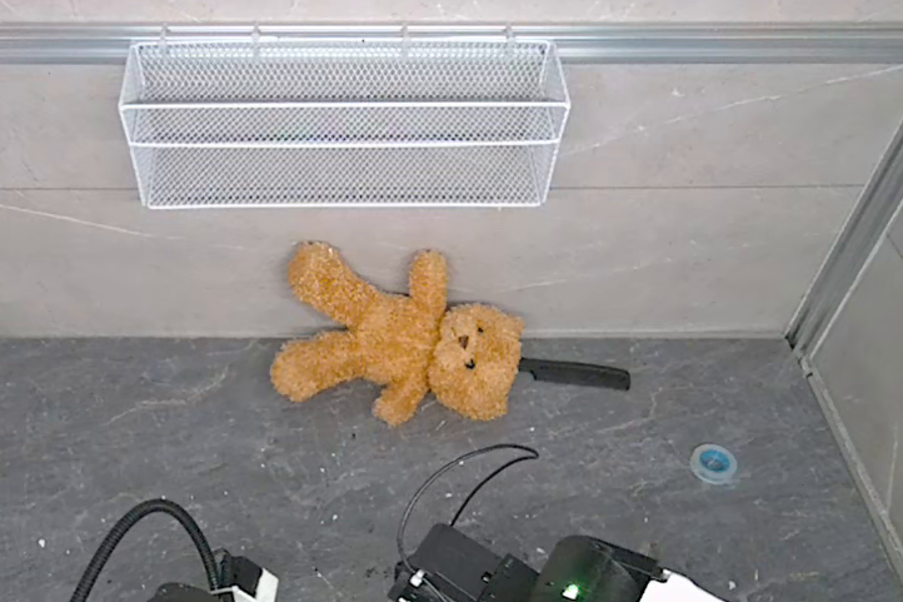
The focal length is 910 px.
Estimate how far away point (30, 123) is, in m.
1.022
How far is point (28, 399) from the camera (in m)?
1.173
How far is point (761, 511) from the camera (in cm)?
106.7
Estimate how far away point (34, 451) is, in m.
1.120
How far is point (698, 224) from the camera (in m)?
1.130
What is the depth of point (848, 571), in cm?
101.7
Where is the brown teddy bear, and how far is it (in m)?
(418, 351), 1.136 m
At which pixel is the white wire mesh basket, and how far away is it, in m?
(503, 128), 0.907 m
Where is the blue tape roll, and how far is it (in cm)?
(712, 463), 110.1 cm
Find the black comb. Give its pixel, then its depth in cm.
(613, 377), 119.9 cm
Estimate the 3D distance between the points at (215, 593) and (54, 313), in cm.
68.8
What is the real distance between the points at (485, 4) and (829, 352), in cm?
70.5
